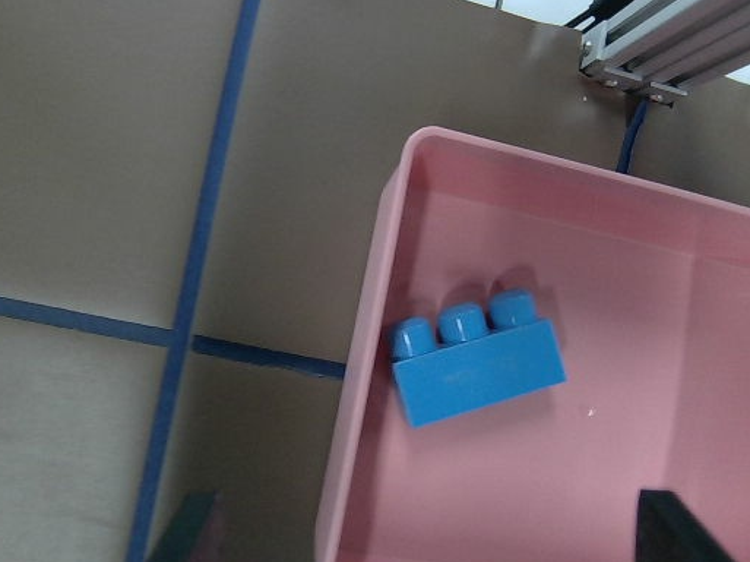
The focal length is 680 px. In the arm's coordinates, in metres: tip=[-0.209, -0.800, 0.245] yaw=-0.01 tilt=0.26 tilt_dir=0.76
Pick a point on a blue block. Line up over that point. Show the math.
Blue block: pixel (480, 368)
Where the gripper would land: (348, 404)
Gap right in the image: about 0.080 m
Gap up in the image: about 0.009 m
Image right, in the arm's axes = (cos(yaw), sin(yaw)) = (cos(-0.01), sin(-0.01)) = (1.000, -0.010)
Image up, in the arm's axes = (-sin(yaw), cos(yaw)) = (0.010, 1.000)
Move = gap right * image right + gap up * image up = 0.080 * (1.000, -0.010) + 0.009 * (0.010, 1.000) = (0.080, 0.008) m
Goal = tip + move = (-0.209, -0.800) + (0.080, 0.008) = (-0.129, -0.792) m
Length of the move = sqrt(0.080^2 + 0.008^2) = 0.080 m
Already lined up (within 0.02 m)? 0.080 >= 0.02, so no
